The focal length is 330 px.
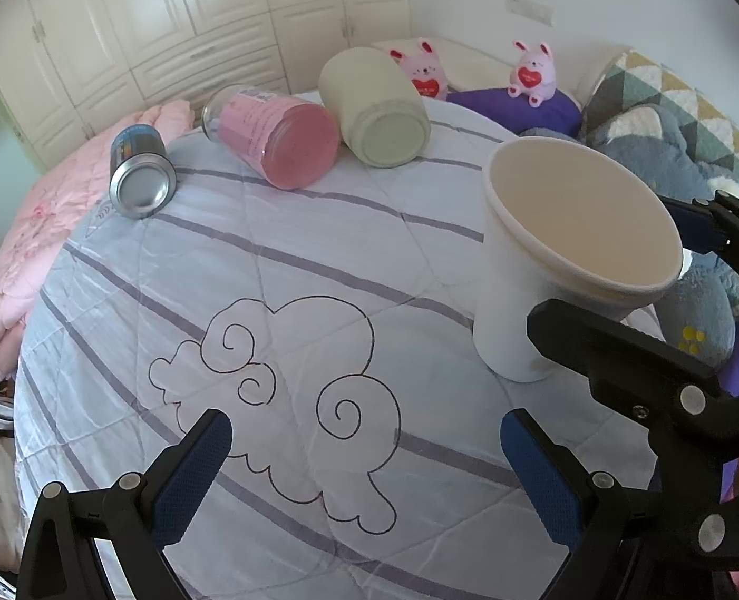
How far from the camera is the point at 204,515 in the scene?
114 millimetres

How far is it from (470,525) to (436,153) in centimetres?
24.5

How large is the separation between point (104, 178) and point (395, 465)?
1.031 m

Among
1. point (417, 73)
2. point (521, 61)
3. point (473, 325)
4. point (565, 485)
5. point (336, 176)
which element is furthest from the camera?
point (521, 61)

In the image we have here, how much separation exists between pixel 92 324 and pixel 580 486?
0.292m

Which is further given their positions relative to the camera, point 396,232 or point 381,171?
point 381,171

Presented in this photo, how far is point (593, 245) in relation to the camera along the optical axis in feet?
0.344

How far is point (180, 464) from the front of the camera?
0.234ft

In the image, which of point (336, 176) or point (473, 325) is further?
point (336, 176)

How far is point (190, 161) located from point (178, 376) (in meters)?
0.230

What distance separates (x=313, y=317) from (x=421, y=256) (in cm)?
6.9

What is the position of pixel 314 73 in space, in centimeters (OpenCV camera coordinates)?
(-30.2, -130.2, 151.1)

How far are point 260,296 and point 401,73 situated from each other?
20.6cm

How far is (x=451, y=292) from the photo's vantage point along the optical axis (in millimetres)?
168

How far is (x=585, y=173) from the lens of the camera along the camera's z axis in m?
0.095

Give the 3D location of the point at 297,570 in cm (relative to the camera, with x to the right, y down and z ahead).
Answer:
(-3.1, 11.5, 10.1)

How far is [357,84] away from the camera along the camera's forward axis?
0.655 ft

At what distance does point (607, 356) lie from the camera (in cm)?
5.9

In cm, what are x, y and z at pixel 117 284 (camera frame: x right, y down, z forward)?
(-19.6, -1.5, 19.7)

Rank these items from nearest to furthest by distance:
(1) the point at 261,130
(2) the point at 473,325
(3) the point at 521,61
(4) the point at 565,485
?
(4) the point at 565,485 < (2) the point at 473,325 < (1) the point at 261,130 < (3) the point at 521,61

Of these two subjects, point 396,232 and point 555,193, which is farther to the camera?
point 396,232

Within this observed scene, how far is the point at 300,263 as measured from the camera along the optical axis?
0.188 m

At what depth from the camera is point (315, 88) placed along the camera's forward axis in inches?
62.71
